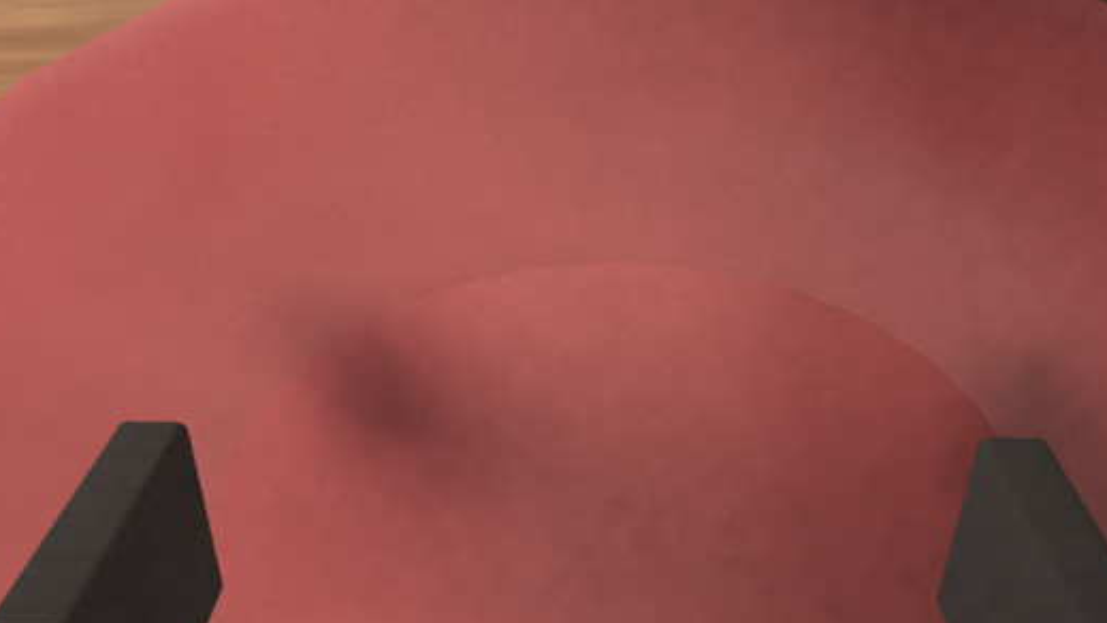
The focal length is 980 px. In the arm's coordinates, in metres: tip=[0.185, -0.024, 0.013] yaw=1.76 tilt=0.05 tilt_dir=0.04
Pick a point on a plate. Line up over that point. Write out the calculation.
Plate: pixel (602, 329)
Where the gripper would land: (586, 330)
Gap right in the picture ≈ 0.002 m
Gap up in the picture ≈ 0.000 m
Picture right, in the arm's axes = (cos(yaw), sin(yaw)) = (cos(1.76), sin(1.76)) = (-0.188, 0.982)
Picture up, in the arm's axes = (-sin(yaw), cos(yaw)) = (-0.982, -0.188)
Move = gap right · picture right + gap up · picture up = 0.002 · (-0.188, 0.982) + 0.000 · (-0.982, -0.188) = (0.000, 0.002) m
New position = tip + move = (0.185, -0.024) + (0.000, 0.002) = (0.185, -0.022) m
Distance to move = √(0.000² + 0.002²) = 0.002 m
Lined up already (within 0.02 m)? 0.002 < 0.02, so yes
